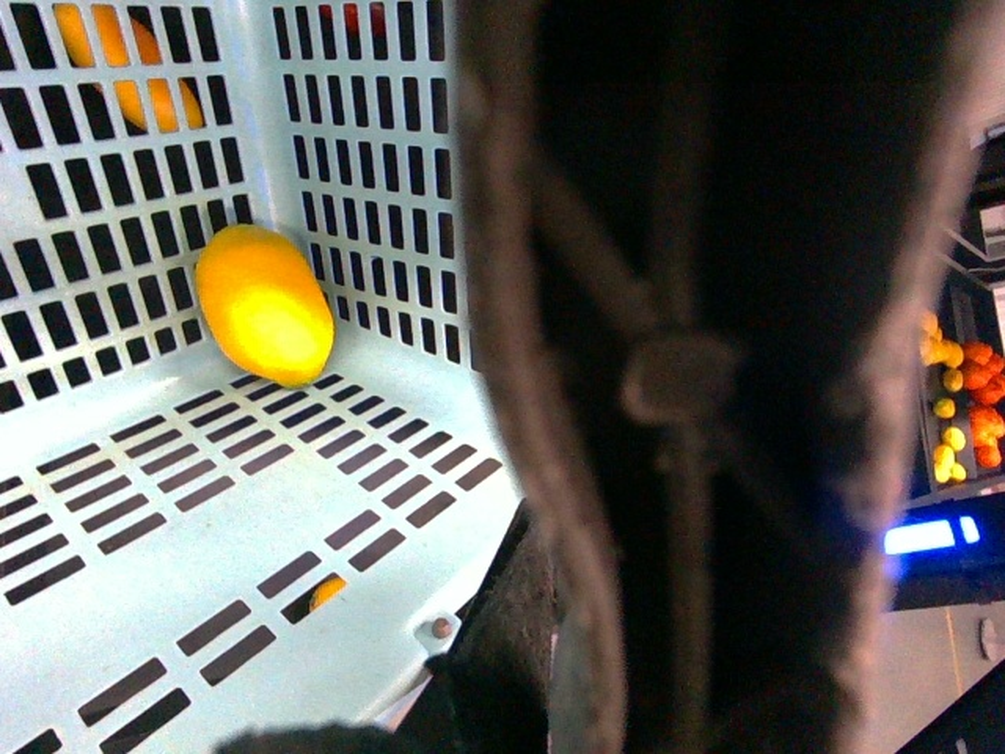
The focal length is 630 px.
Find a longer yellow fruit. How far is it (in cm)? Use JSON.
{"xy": [267, 313], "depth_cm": 30.4}
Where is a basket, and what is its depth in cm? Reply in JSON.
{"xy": [182, 494], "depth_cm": 26.1}
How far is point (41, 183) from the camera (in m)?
0.250
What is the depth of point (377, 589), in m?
0.220
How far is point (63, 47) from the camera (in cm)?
24.1
